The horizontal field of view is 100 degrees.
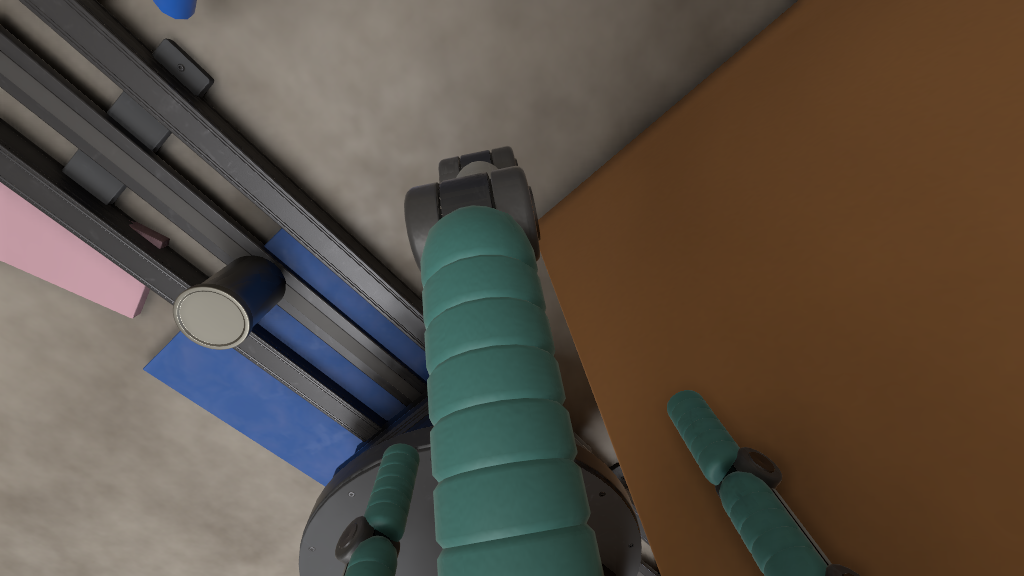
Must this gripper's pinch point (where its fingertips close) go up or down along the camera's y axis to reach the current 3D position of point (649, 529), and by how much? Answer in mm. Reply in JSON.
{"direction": "down", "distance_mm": 75}

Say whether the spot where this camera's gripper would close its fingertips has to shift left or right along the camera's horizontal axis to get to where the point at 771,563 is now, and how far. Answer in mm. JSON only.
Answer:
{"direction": "right", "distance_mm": 66}

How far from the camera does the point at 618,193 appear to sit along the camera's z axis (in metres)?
0.484

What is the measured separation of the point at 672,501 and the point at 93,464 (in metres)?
1.001

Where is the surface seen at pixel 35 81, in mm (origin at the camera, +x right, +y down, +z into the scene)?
(-543, -235, 491)

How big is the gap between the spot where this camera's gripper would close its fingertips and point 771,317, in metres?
0.137

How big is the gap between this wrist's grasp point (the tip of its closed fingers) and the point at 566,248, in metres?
0.314

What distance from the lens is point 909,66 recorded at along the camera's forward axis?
29.0 centimetres

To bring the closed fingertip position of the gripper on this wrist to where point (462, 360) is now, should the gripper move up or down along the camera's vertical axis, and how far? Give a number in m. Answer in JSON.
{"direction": "up", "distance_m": 0.022}

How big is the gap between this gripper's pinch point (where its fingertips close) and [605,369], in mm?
125

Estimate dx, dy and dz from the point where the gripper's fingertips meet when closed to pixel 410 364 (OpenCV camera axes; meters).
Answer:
(-0.168, 0.093, 0.515)

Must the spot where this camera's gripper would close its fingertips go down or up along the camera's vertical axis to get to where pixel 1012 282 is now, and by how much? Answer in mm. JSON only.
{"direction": "up", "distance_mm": 31}

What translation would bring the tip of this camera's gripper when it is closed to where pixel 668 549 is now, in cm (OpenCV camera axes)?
(5.8, 7.7, 0.2)

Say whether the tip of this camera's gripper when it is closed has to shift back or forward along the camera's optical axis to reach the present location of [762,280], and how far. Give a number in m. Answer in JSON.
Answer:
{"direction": "forward", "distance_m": 0.071}

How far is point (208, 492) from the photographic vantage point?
79.4 cm

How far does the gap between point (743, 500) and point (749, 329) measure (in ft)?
0.377

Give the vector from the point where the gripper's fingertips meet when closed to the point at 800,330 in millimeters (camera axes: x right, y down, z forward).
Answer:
(131, -9, 32)

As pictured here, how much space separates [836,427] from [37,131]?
2.766ft

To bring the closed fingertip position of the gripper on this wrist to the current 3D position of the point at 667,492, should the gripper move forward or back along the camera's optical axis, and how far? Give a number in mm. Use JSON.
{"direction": "forward", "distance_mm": 20}

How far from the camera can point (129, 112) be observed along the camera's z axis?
0.524m
